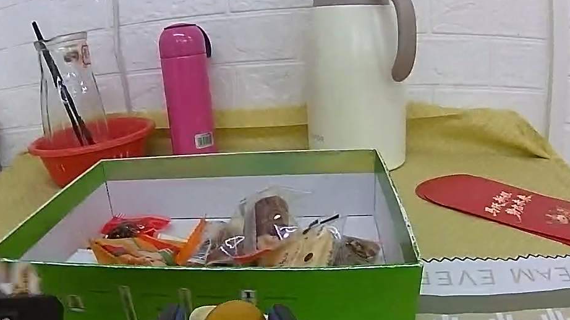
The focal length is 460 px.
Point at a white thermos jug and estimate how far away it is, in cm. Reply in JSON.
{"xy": [365, 36], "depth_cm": 49.3}
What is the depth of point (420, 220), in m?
0.41
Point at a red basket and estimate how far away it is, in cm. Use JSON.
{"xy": [65, 159], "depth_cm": 56.3}
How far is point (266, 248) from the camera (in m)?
0.29
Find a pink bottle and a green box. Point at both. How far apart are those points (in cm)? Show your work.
Pink bottle: pixel (186, 47), depth ~ 57.7 cm
Green box: pixel (371, 301), depth ~ 23.1 cm
Difference in the image plane ~ 28.3 cm
Depth difference = 57.7 - 23.1 = 34.6 cm
Straight-line distance = sqrt(difference in the image plane**2 + depth difference**2) = sqrt(28.3**2 + 34.6**2) = 44.7 cm
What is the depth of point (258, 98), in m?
0.67
